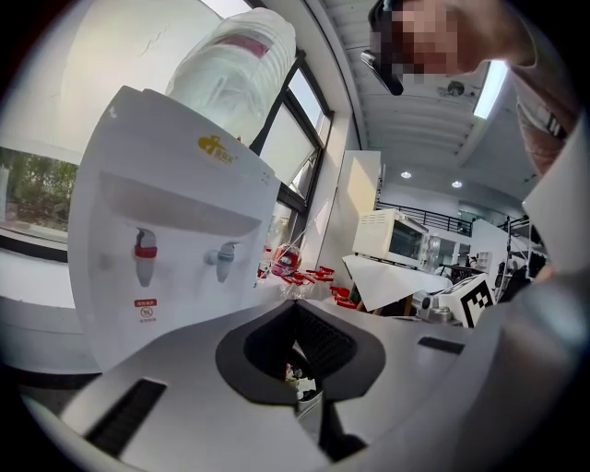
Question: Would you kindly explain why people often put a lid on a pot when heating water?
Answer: A lid keeps heat in, so the water warms up faster.

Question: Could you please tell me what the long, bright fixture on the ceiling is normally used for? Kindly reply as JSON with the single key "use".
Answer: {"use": "lighting the room"}

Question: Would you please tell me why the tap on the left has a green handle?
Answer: It's red, not green.

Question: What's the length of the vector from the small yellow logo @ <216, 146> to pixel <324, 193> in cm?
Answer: 148.9 cm

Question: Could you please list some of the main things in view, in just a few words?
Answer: Water dispenser, large bottle, windows, person, gripper

